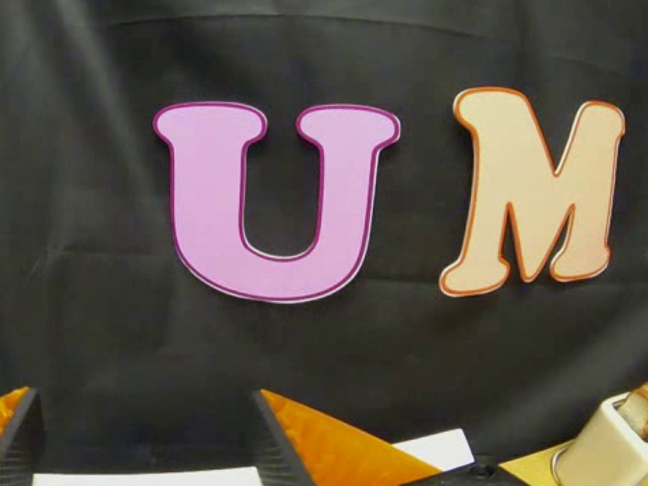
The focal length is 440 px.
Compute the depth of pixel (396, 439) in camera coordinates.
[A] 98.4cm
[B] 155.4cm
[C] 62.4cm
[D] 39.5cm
C
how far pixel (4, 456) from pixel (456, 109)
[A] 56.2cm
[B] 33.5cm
A
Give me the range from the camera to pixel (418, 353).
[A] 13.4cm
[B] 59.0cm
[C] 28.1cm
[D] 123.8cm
B
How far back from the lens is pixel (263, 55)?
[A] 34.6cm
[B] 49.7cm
B
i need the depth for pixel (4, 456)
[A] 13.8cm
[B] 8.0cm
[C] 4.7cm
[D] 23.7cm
B
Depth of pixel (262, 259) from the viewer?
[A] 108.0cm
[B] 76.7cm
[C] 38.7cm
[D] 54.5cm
D
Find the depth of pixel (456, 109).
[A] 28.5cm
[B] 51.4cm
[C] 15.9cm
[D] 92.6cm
B
